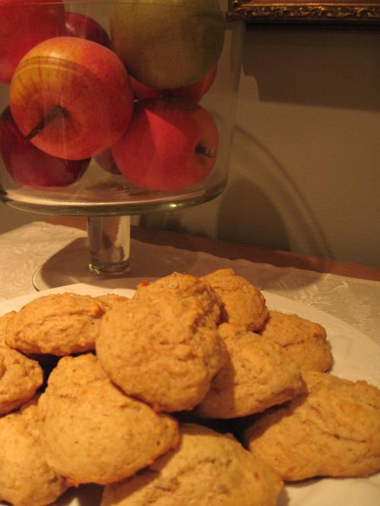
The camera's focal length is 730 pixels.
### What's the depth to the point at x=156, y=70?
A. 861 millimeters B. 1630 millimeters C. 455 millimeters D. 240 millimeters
C.

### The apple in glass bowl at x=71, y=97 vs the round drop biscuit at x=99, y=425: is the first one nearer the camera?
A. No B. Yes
A.

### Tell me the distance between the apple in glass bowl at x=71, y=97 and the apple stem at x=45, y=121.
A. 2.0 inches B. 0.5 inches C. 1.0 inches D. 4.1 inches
C.

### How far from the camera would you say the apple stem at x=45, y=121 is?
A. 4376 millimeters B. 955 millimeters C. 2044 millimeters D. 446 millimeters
D.

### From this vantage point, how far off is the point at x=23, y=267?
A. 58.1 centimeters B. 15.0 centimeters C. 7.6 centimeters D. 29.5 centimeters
A.

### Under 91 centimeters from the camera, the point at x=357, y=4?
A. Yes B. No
A.

